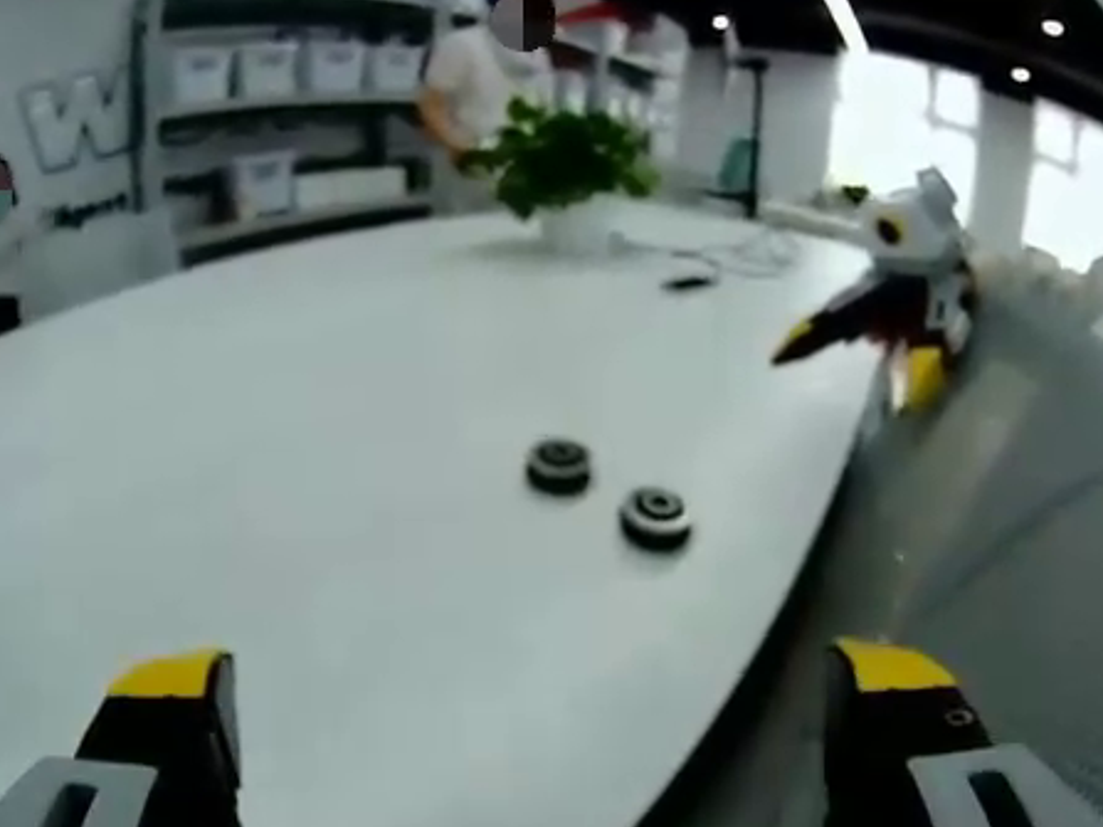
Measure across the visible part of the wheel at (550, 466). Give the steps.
Physical size ≈ 4.0 cm
Edges: (526, 466), (590, 466)
Size in the image = 590 − 526 = 64 px
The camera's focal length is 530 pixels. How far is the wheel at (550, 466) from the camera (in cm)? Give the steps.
Depth = focal length × physical size ÷ size in the image = 530 × 4.0 ÷ 64 = 33.1 cm
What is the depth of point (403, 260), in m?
0.92
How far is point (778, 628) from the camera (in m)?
0.26
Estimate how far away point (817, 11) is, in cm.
330.5
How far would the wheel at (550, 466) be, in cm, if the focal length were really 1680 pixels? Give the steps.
Depth = focal length × physical size ÷ size in the image = 1680 × 4.0 ÷ 64 = 105.0 cm
